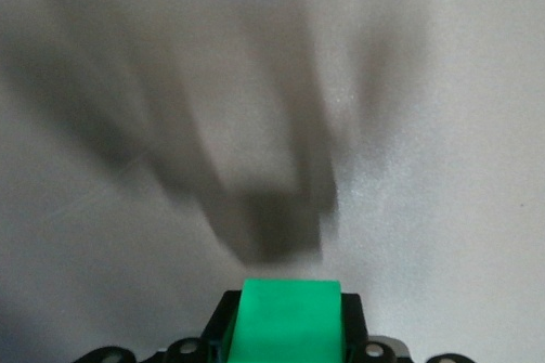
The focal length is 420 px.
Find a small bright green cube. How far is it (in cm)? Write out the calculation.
Location: (286, 350)
Opposite edges: (230, 351), (343, 354)
Apparent span = √((343 − 230)² + (354 − 351)²) = 113 px
Actual span ≈ 3.4 cm
Depth = focal length × actual span / apparent span = 420 × 3.4 / 113 = 12.6 cm
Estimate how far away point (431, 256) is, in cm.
19.2
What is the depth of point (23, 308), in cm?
20.8
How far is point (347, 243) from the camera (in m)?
0.187
